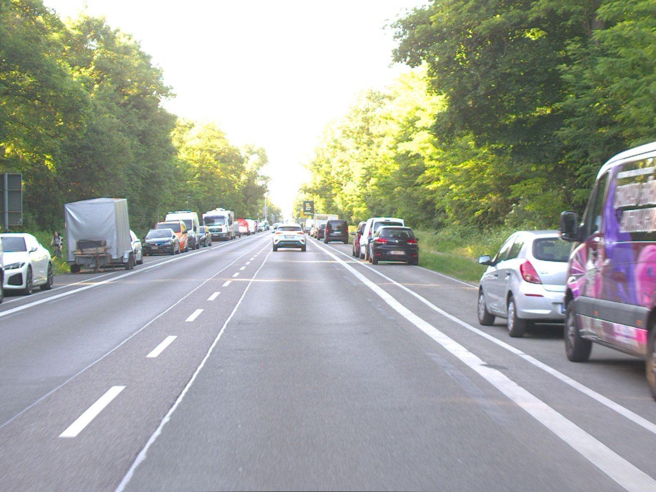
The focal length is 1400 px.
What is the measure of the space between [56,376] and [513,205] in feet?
195

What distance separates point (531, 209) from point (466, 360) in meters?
51.9

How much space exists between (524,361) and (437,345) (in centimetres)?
206

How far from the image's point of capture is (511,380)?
45.6 feet

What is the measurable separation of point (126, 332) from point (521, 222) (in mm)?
49423

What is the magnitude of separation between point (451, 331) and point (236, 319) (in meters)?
3.64

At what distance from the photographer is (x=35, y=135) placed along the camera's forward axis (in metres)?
60.9

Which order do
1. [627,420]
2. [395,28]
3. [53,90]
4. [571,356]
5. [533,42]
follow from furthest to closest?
[53,90] → [395,28] → [533,42] → [571,356] → [627,420]

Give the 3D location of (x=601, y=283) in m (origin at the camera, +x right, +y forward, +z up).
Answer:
(2.86, 14.78, -0.39)

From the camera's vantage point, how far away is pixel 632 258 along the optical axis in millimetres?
13561

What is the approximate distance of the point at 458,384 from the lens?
13.5 metres

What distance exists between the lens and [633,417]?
11345mm

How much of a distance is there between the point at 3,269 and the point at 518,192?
1844 inches

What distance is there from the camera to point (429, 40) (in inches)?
1898

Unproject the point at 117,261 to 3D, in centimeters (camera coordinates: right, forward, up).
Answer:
(-724, 4822, -53)

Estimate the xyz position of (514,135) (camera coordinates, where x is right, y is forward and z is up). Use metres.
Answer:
(6.32, 47.71, 3.74)

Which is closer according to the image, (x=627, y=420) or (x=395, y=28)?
(x=627, y=420)

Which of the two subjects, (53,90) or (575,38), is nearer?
(575,38)

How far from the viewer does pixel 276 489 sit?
8093 mm

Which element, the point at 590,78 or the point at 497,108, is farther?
the point at 497,108

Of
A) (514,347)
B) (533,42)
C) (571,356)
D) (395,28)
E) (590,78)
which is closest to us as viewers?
(571,356)

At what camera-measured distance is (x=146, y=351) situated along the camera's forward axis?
16.6m

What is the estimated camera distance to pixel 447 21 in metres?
45.5
